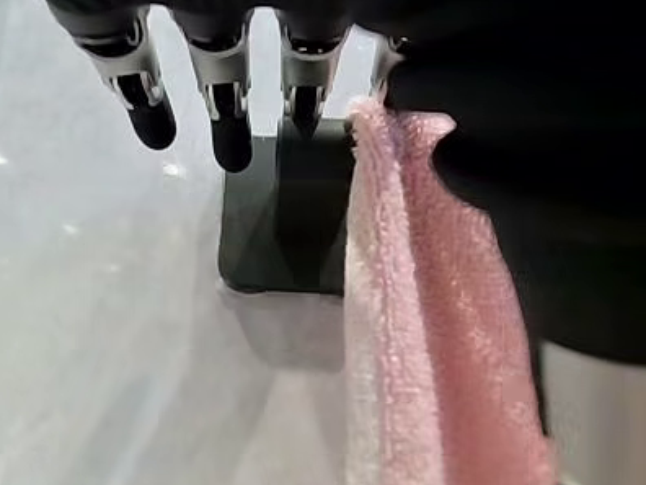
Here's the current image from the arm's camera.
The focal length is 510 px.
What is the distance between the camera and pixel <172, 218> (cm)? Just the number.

19.9

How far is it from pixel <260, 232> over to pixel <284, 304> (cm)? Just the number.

2.9

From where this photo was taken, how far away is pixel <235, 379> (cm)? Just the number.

18.0

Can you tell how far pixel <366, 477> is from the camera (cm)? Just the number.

16.1

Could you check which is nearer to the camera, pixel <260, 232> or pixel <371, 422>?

pixel <371, 422>

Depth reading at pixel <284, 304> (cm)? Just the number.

19.1

